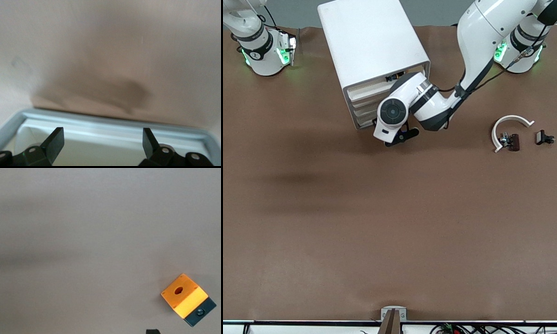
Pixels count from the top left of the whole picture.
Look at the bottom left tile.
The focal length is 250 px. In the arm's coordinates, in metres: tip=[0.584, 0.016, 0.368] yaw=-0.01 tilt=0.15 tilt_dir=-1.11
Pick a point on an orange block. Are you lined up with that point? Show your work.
Orange block: at (183, 295)
Where the gripper would land: (70, 228)
Offset right in the image ~ 0.231 m
Offset up in the image ~ -0.138 m
Image right, in the arm's axes = (cos(yaw), sin(yaw)) = (cos(-0.01), sin(-0.01)) = (1.000, -0.010)
Image up, in the arm's axes = (-sin(yaw), cos(yaw)) = (0.010, 1.000)
Move = offset right * image right + offset up * image up = 0.231 * (1.000, -0.010) + (-0.138) * (0.010, 1.000) = (0.230, -0.140) m
New position = tip + move = (0.584, 0.016) + (0.230, -0.140) = (0.814, -0.124) m
Distance to move = sqrt(0.230**2 + (-0.140)**2) = 0.269 m
Lined up (within 0.02 m)? 0.269 >= 0.02, so no
